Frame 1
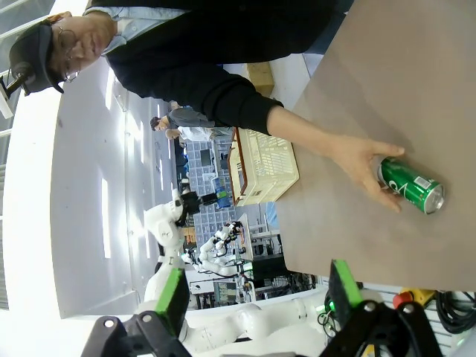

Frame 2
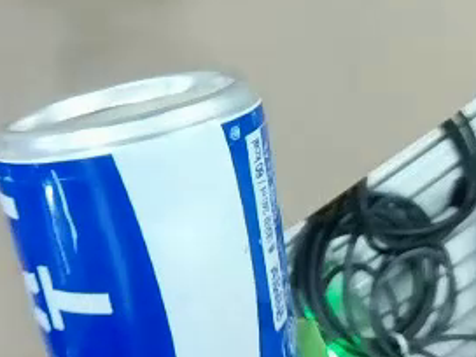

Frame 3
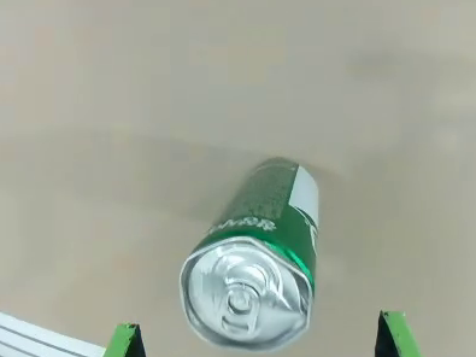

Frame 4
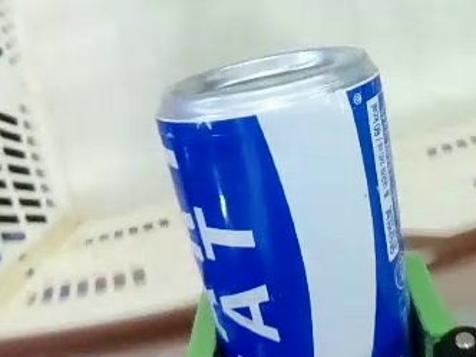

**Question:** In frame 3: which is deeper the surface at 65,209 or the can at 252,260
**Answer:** The surface at 65,209.

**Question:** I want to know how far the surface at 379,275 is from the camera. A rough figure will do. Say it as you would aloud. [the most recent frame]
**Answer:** Eleven centimetres.

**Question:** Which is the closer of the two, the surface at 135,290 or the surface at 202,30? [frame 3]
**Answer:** The surface at 202,30.

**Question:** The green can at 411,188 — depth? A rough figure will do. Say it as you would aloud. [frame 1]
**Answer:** Thirty-six centimetres.

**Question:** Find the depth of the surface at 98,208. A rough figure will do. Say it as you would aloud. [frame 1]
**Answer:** Two hundred ninety-six centimetres.

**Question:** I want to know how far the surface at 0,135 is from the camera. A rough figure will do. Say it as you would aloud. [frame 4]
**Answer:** Thirty-three centimetres.

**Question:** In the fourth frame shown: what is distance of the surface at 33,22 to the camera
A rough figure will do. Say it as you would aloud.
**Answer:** Thirty-eight centimetres.

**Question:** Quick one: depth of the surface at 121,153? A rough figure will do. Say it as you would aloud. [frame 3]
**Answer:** Twenty-eight centimetres.

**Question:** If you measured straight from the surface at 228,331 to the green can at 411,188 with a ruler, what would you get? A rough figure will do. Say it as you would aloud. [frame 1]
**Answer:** Eighty-two centimetres.

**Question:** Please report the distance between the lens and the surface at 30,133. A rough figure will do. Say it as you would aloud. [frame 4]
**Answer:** Thirty-seven centimetres.

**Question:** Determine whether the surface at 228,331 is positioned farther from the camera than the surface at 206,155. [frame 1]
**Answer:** No.

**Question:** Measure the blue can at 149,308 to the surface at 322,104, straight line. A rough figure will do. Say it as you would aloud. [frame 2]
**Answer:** Twenty-nine centimetres.

